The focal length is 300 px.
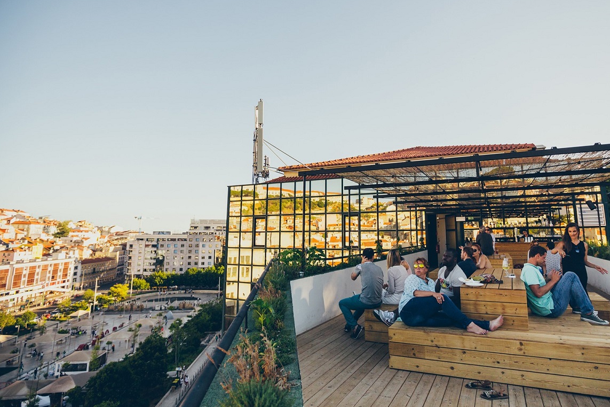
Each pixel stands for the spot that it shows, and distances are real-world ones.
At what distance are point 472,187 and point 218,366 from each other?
10.5 metres

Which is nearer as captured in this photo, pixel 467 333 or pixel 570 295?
pixel 467 333

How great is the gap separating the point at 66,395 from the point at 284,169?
3047 cm

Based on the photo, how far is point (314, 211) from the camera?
16.1 m

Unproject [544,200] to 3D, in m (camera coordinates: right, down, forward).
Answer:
(11.88, -0.15, 15.19)

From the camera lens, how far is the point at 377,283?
461 centimetres

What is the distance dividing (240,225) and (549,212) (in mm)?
20351

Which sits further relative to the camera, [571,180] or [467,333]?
[571,180]

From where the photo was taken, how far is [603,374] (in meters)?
2.71

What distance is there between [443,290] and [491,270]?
72.8 inches

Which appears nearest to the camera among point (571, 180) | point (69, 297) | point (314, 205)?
point (571, 180)

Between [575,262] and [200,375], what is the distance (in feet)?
20.5

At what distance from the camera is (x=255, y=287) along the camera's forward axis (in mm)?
4778

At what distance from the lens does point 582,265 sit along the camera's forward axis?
5.20 metres

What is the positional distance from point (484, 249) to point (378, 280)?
6205mm

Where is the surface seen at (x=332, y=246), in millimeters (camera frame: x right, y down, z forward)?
(1407, 2174, 15455)

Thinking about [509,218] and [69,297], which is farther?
[69,297]

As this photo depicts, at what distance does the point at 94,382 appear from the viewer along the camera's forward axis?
1090 inches

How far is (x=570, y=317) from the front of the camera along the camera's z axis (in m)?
3.79

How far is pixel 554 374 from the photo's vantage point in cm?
286

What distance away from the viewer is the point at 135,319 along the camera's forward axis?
59.1 metres

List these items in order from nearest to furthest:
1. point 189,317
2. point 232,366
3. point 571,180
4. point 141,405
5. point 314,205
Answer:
point 232,366, point 571,180, point 314,205, point 141,405, point 189,317

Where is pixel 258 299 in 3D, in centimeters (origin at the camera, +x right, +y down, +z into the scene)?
(-75, 153, 487)
